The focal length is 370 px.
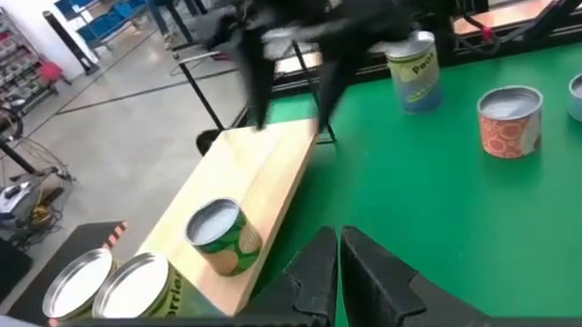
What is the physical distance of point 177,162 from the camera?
103.16 inches

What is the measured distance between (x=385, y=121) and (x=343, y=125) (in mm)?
71

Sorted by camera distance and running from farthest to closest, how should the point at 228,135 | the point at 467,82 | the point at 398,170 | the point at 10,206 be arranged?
the point at 10,206
the point at 228,135
the point at 467,82
the point at 398,170

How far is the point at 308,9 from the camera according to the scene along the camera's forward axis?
27.4cm

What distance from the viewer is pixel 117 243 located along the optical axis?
85.32 inches

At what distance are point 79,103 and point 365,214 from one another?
209.52 inches

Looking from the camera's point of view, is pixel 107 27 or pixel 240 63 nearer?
pixel 240 63

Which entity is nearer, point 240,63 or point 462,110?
point 240,63

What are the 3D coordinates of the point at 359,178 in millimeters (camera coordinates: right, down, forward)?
(92, 20, 488)

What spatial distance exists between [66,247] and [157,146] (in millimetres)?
986

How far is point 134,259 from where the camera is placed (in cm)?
31.2

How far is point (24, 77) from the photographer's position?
17.131 ft

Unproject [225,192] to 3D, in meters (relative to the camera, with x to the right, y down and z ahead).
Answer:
(-0.089, 0.041, 0.508)

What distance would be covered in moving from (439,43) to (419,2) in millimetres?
91

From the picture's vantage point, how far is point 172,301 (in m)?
0.281

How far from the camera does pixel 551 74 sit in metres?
0.488

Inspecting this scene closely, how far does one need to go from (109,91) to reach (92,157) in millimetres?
1730

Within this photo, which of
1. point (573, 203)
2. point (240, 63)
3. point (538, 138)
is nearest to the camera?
point (240, 63)

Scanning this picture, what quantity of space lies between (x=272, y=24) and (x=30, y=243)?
9.833 ft

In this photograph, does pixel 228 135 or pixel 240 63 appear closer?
pixel 240 63

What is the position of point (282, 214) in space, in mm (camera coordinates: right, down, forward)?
(-10, 61, 439)

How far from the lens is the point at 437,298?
0.062m

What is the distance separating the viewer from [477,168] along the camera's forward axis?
0.420 meters
